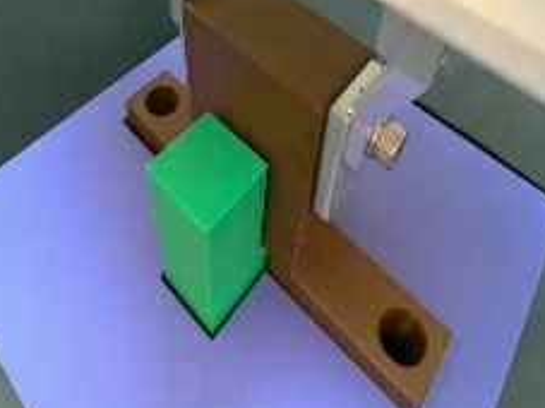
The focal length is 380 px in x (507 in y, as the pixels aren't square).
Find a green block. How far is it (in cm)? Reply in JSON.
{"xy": [210, 217], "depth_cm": 11.8}
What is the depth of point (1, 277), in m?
0.163
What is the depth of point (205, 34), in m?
0.125
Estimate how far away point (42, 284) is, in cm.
16.3
